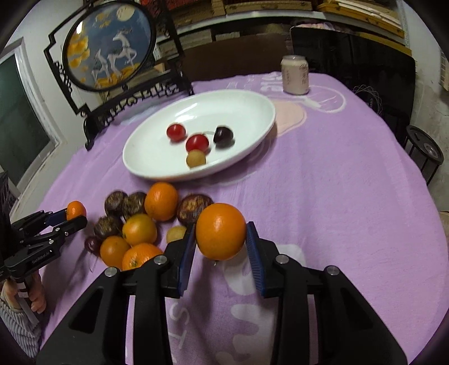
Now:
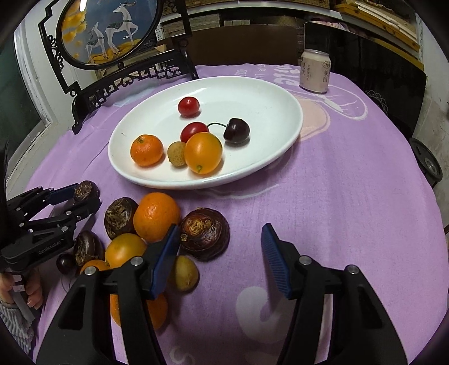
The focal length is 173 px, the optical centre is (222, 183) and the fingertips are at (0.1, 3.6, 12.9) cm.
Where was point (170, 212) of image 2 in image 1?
[170, 195]
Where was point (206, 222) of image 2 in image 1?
[198, 200]
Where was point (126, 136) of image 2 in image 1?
[136, 147]
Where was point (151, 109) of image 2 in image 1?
[155, 125]
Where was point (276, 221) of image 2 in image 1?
[254, 198]
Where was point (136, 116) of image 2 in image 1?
[142, 132]
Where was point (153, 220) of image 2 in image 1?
[158, 201]
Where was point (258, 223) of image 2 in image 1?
[239, 201]
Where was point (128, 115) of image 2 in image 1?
[135, 132]
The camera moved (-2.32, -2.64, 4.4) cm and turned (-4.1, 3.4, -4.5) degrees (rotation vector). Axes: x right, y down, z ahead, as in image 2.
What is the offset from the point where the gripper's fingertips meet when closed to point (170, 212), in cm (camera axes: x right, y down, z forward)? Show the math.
In image 1: (170, 195)
Lens distortion: small
Without the rotation = (170, 195) rotated by (4.1, -3.4, 4.5) degrees = (158, 178)
Shift in y = 178 − 212 = -34 px
Pixels from centre = 178 − 183 = -5 px
Depth = (focal length × move down − pixels from centre × move ahead) / shift = (173 × (-2.64) − (-5) × 4.4) / (-34) = (-456.72 − (-22)) / (-34) = -434.72 / (-34) = 12.8 cm
Right of the camera ≈ -4.0 cm
Down from the camera ≈ 2.2 cm
From the fingertips = (right, down, depth) − fingertips = (-4.0, 2.2, 12.8) − (0.1, 3.6, 12.9) = (-4.1, -1.4, -0.1) cm
Is that point where the fingertips would close? maybe
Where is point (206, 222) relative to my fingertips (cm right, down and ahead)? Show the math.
In image 1: (198, 200)
Lens distortion: small
Without the rotation = (198, 200) rotated by (4.1, -3.4, 4.5) degrees = (187, 185)
Shift in y = 185 − 222 = -37 px
Pixels from centre = 185 − 183 = 2 px
Depth = (focal length × move down − pixels from centre × move ahead) / shift = (173 × (-2.64) − 2 × 4.4) / (-37) = (-456.72 − 8.8) / (-37) = -465.52 / (-37) = 12.6 cm
Right of the camera = (x − centre x) × depth / focal length = (206 − 222) × 12.6 / 173 = -1.2 cm
Down from the camera = (y − centre y) × depth / focal length = (222 − 183) × 12.6 / 173 = 2.8 cm
From the fingertips = (right, down, depth) − fingertips = (-1.2, 2.8, 12.6) − (0.1, 3.6, 12.9) = (-1.3, -0.8, -0.3) cm
Is that point where the fingertips would close? yes
